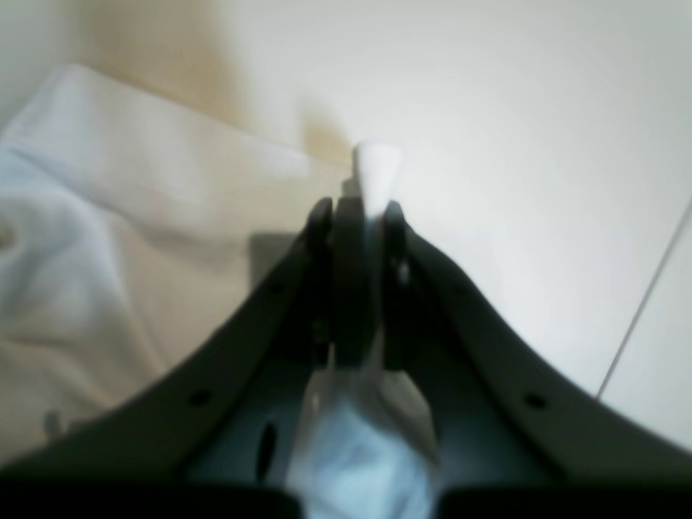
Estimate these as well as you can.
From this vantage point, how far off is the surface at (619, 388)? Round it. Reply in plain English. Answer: It's about 15 centimeters away.
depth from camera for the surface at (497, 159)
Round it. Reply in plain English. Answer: The surface at (497, 159) sits about 14 centimeters away.
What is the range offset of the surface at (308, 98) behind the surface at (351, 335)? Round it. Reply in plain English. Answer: Estimated 5 centimeters.
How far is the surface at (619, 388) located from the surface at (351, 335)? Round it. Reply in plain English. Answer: They're about 12 centimeters apart.
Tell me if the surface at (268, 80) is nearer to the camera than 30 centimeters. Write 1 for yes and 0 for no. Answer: 1
